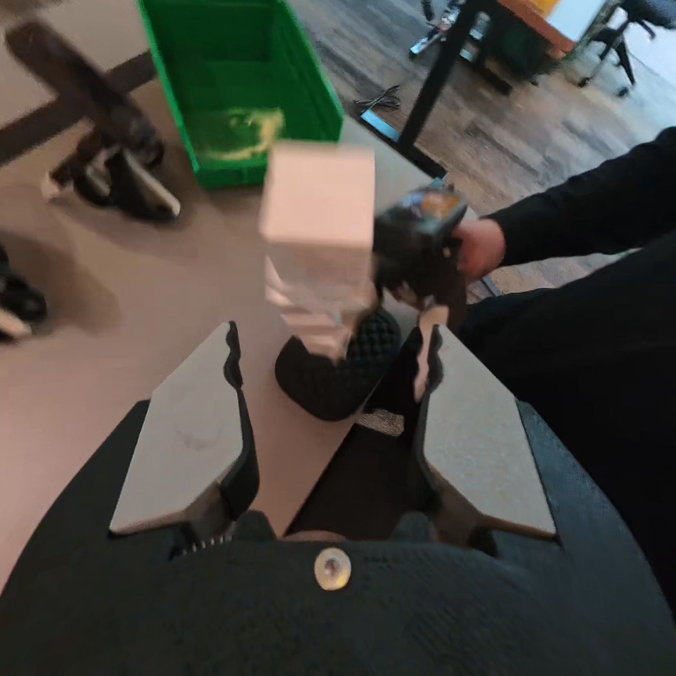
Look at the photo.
From the camera, the surface at x=635, y=69 is more distant than the surface at x=604, y=147 by 45.7 centimeters.
The distance from the camera to the surface at x=163, y=247 is 42.4 centimeters.
The photo places the surface at x=420, y=200 at a depth of 21.4 centimeters.
The actual distance between the surface at x=601, y=80 and the surface at x=420, y=200 is close to 360.2 centimeters.
The depth of the surface at x=216, y=82 is 54.3 centimeters.
The distance from the camera to the surface at x=274, y=288 comes out to 23.0 centimeters.
The Euclidean distance from the surface at x=163, y=247 to the surface at x=604, y=147 measures 303.8 centimeters.
Judging by eye, the surface at x=601, y=80 is 254.7 centimeters from the camera.
